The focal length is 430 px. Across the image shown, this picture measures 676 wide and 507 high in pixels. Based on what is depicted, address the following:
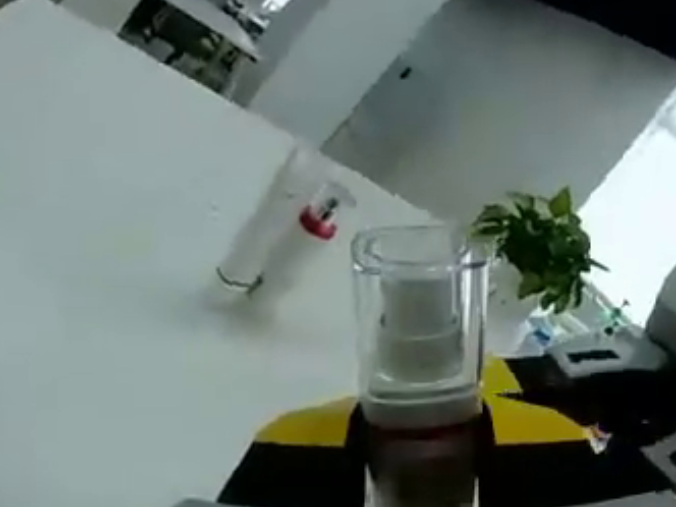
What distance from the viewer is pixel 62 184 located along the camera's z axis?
1.265ft

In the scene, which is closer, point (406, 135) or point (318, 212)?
point (318, 212)

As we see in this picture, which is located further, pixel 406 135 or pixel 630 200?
pixel 406 135

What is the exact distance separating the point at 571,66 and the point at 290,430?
3.29m

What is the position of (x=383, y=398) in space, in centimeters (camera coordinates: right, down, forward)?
(1.0, 3.3, 9.5)

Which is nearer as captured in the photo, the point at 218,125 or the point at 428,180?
the point at 218,125

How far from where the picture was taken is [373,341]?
94 mm

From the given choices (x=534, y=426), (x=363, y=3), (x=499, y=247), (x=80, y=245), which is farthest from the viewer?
(x=363, y=3)

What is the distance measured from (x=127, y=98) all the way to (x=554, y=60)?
3.04 meters

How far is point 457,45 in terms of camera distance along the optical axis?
3302 mm

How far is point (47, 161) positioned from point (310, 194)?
0.990ft

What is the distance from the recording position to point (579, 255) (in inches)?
39.50

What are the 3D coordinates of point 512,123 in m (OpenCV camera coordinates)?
(1.237, -0.929, 2.804)

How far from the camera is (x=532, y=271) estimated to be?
3.356 feet

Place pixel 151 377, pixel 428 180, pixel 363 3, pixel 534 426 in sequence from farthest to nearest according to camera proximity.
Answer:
pixel 428 180
pixel 363 3
pixel 151 377
pixel 534 426

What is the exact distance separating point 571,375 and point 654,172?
8.883ft

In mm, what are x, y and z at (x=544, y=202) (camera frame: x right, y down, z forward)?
(640, -151, 1223)

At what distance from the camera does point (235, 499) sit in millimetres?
72

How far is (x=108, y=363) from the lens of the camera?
286 mm

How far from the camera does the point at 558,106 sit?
257.5cm

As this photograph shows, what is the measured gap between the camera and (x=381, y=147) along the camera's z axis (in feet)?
11.72

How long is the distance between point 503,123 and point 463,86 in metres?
0.54

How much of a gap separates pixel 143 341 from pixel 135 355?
1.8 cm
